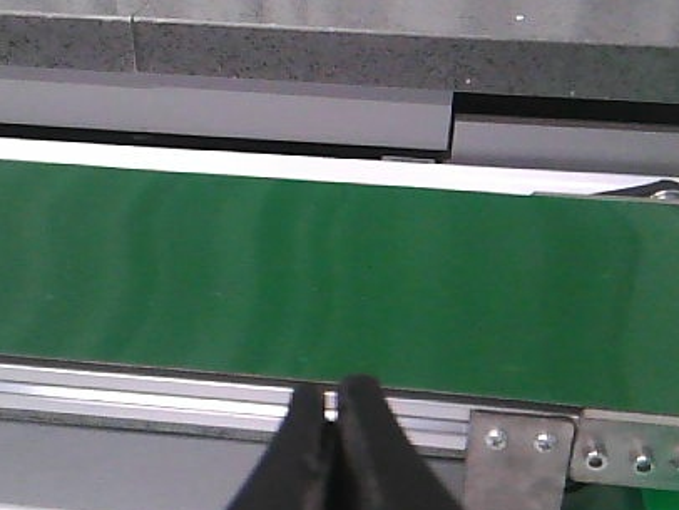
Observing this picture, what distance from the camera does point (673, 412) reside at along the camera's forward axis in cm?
27.2

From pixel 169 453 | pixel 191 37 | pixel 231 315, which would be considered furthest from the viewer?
pixel 191 37

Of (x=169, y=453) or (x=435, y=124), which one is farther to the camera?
(x=435, y=124)

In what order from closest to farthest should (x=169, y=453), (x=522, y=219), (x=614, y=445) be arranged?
(x=614, y=445)
(x=169, y=453)
(x=522, y=219)

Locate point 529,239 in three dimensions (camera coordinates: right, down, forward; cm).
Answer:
(8.3, -0.7, 36.3)

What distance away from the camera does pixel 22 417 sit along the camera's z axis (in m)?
0.341

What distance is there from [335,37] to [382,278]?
0.840 feet

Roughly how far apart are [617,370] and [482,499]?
0.212ft

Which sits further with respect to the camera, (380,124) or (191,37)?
(380,124)

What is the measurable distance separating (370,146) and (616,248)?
267 millimetres

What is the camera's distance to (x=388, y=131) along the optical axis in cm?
58.8

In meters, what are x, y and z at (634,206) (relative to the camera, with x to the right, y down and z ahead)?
(0.139, -0.023, 0.391)

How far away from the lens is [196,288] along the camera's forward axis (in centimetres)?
32.6

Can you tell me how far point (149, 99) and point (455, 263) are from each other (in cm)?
32.2

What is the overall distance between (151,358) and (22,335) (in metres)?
0.049

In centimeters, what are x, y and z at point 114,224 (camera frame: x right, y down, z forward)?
(-10.0, -1.3, 36.6)

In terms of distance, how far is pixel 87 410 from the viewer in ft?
0.954

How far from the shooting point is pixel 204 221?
37.1 centimetres

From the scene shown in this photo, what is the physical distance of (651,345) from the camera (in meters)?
0.301

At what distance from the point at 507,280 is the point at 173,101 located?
13.06 inches

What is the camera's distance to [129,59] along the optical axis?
558 mm

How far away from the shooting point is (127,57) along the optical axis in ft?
1.829

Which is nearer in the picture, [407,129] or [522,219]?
[522,219]
